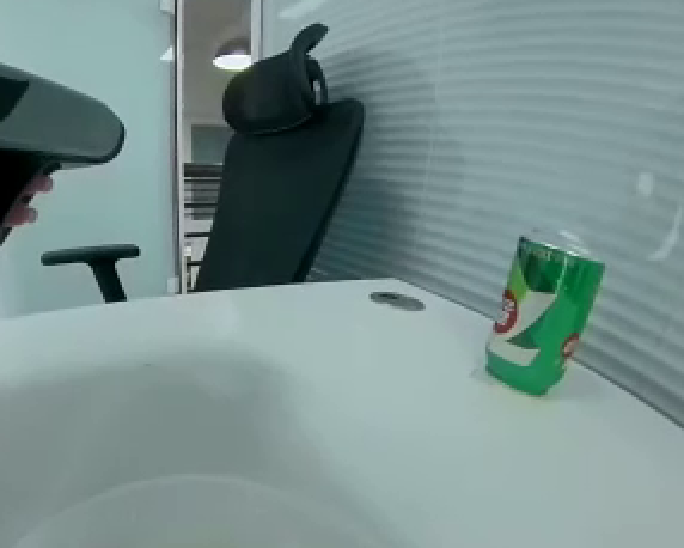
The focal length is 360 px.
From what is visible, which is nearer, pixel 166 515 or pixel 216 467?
pixel 166 515

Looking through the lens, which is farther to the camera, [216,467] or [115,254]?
[115,254]

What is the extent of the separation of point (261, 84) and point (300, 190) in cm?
25.1

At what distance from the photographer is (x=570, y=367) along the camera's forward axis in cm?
35.5

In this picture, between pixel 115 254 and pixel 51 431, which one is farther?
pixel 115 254

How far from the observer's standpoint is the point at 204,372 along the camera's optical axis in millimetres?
221

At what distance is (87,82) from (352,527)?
6.233ft

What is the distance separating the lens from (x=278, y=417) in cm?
18.7

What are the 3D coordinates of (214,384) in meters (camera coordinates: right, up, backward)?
(-0.079, -0.066, -0.208)

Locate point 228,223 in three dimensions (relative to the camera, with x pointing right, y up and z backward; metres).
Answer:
(-0.238, 0.116, -0.782)

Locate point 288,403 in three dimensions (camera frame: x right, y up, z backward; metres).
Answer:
(-0.030, -0.075, -0.202)

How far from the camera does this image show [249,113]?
0.74m

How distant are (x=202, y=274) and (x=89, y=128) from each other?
72.8 centimetres

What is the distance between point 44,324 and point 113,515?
0.24m

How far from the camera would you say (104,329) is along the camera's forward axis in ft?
0.85

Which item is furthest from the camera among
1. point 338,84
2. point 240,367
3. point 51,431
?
point 338,84

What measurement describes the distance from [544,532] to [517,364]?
0.14 m

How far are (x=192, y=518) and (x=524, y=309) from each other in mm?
253

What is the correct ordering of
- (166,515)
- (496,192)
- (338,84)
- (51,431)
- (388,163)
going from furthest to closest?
(338,84) > (388,163) > (496,192) > (51,431) > (166,515)

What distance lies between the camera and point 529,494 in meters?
0.16

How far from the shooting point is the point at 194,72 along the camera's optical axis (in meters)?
1.92

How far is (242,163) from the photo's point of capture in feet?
2.60

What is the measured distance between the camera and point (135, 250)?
806 mm
